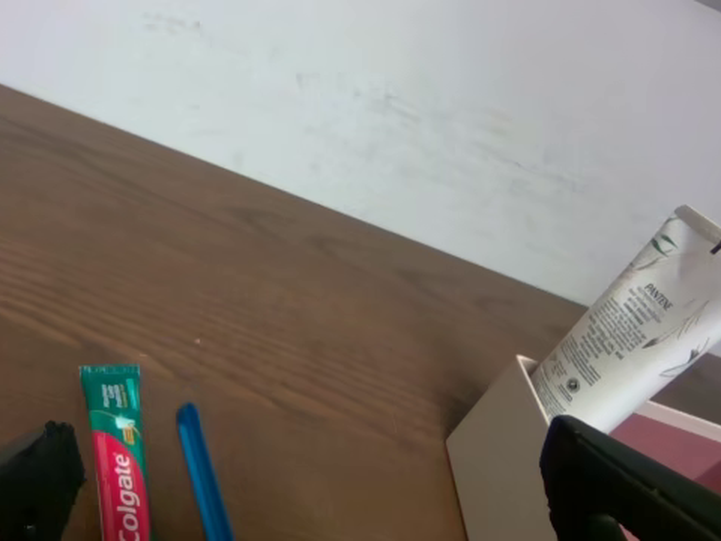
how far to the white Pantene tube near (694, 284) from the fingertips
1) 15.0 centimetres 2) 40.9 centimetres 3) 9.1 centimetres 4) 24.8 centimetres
4) 24.8 centimetres
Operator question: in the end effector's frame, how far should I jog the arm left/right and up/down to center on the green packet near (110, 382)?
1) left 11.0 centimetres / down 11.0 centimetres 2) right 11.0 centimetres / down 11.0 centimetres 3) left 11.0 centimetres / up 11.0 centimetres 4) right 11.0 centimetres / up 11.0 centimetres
1) left 11.0 centimetres / down 11.0 centimetres
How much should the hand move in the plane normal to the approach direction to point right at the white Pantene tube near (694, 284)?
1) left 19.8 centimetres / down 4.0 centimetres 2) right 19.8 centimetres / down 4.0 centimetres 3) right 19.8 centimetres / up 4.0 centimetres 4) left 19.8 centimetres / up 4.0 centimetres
2) right 19.8 centimetres / down 4.0 centimetres
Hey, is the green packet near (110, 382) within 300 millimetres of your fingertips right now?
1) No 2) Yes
2) Yes
